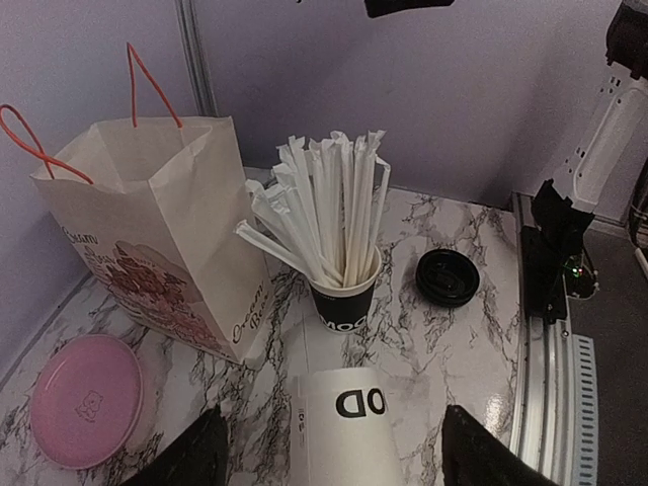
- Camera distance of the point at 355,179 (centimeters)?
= 33.6
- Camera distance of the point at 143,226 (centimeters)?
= 24.9
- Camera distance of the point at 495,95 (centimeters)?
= 53.4
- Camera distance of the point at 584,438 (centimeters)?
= 29.0
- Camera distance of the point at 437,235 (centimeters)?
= 55.5
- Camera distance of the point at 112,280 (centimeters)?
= 36.7
